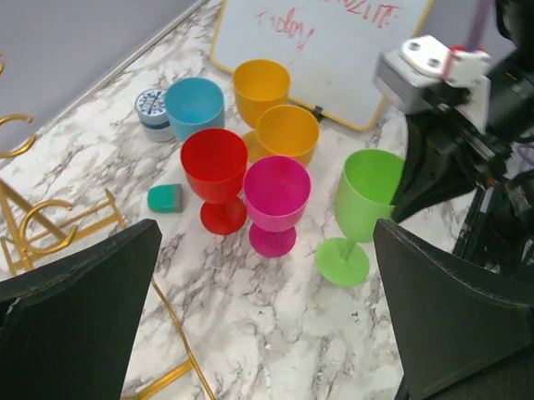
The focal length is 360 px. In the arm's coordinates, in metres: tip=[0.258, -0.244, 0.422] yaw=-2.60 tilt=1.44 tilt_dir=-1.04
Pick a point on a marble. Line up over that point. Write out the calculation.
Marble: pixel (274, 332)
Spot straight below the gripper: (259, 356)
Gap right in the picture ≈ 0.020 m
Gap up in the picture ≈ 0.030 m
Picture right, in the arm's axes = (cos(yaw), sin(yaw)) = (cos(-2.60), sin(-2.60)) = (-0.857, -0.516)
Picture up, in the arm's axes = (-sin(yaw), cos(yaw)) = (0.516, -0.857)
Move = gap right × picture right + gap up × picture up = 0.020 × (-0.857, -0.516) + 0.030 × (0.516, -0.857) = (-0.002, -0.036) m
New position = tip + move = (0.258, -0.244) + (-0.002, -0.036) = (0.256, -0.280) m
Distance to move = √((-0.002)² + (-0.036)²) = 0.036 m
Lined up before moving (within 0.02 m)? 0.036 ≥ 0.02, so no
